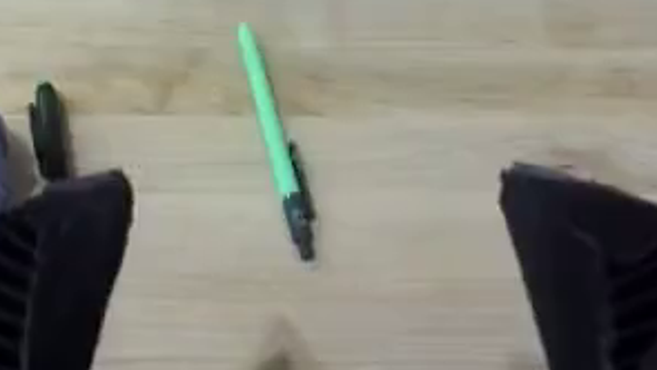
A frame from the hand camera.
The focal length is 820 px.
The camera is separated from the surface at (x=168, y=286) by 391 millimeters.
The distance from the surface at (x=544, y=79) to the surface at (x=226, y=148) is 178 millimeters.
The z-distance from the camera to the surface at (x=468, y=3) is 473 millimeters.
